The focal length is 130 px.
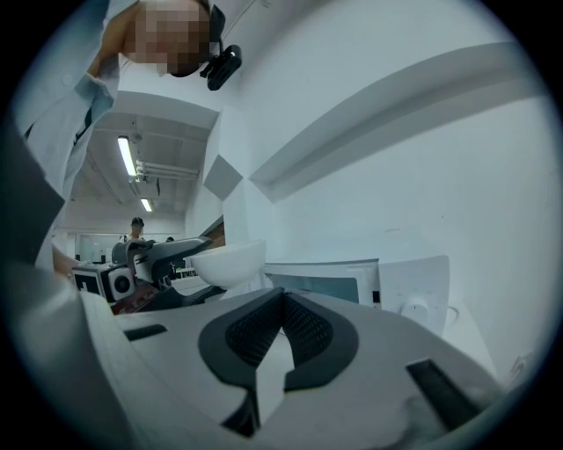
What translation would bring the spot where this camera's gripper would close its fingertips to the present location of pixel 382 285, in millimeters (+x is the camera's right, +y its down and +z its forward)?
(141, 31, 37)

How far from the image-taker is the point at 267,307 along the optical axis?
0.274 ft

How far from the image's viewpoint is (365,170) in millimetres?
430

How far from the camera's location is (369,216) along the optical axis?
42.5 centimetres

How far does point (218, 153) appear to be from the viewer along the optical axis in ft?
2.142

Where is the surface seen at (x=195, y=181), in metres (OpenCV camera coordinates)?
(-1.912, -0.913, 2.567)

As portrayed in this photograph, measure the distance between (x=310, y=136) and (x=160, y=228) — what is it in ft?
17.856

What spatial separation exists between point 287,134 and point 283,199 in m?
0.348

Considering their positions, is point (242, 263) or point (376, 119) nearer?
point (242, 263)

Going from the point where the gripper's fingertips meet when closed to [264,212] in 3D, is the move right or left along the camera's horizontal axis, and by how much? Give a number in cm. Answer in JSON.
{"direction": "left", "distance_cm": 9.7}

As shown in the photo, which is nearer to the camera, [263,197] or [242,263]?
[242,263]

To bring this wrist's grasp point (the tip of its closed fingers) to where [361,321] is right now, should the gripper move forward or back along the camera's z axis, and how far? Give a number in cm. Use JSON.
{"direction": "back", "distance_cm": 5.2}

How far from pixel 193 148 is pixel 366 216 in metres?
2.861

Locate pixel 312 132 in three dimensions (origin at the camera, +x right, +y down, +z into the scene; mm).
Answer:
(122, -362, 463)

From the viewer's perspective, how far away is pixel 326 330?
0.056 meters

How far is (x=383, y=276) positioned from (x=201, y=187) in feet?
8.237

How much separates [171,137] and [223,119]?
5.697 ft

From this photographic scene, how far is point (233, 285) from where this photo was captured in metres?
0.131

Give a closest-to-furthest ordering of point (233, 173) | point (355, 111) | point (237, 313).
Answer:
point (237, 313), point (355, 111), point (233, 173)

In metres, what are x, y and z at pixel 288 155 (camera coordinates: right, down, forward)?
(0.032, -0.322, 0.591)

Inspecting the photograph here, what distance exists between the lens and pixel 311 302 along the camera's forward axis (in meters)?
0.082

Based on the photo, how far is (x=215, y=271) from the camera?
0.387ft

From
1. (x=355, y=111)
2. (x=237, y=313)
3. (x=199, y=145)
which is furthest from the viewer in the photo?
(x=199, y=145)

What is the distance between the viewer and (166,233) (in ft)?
12.437

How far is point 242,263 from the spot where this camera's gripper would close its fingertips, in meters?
0.040

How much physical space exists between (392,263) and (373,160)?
17.05 inches

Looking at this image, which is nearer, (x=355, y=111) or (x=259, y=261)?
(x=259, y=261)
